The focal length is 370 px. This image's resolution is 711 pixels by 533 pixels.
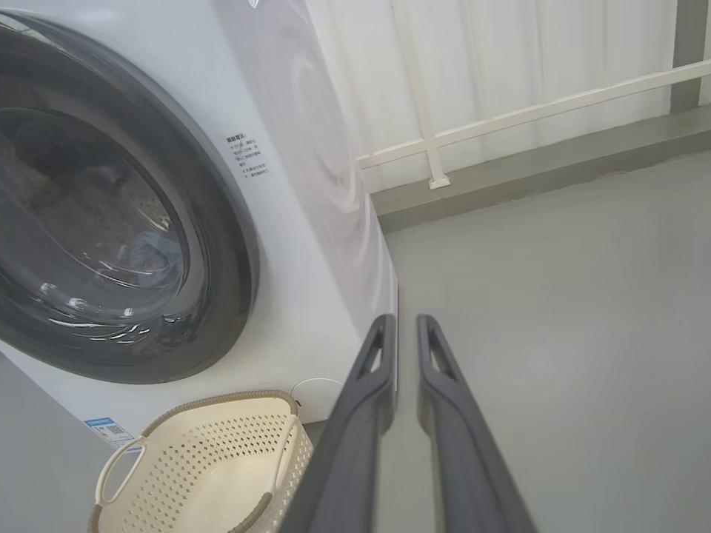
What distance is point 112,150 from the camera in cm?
45.4

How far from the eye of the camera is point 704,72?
1.068 m

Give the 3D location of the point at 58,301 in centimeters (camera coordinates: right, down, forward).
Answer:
(-44.6, 5.4, 57.8)

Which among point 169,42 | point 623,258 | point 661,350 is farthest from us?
point 623,258

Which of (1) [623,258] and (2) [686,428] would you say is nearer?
(2) [686,428]

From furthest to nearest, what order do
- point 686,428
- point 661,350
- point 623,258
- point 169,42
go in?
point 623,258
point 661,350
point 686,428
point 169,42

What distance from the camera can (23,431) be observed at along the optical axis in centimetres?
102.3

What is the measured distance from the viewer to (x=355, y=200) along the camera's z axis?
2.422ft

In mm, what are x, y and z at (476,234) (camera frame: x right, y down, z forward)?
(373, -102, 1114)

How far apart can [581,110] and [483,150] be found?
14.63 inches

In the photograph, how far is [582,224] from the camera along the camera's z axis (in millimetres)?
952

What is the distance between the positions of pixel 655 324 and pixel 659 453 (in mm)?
265

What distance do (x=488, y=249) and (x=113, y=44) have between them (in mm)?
891

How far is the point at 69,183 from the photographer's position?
1.672ft

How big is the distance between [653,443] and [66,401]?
97.0 cm

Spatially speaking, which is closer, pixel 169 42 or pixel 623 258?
pixel 169 42

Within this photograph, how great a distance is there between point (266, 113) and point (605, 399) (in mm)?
617

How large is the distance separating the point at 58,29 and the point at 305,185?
10.38 inches

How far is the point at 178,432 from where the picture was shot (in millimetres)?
646

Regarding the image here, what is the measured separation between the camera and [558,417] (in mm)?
520

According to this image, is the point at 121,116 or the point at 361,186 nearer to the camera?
the point at 121,116

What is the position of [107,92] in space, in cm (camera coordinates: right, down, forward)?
(-23.4, -16.4, 37.3)

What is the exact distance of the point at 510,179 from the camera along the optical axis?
1199mm
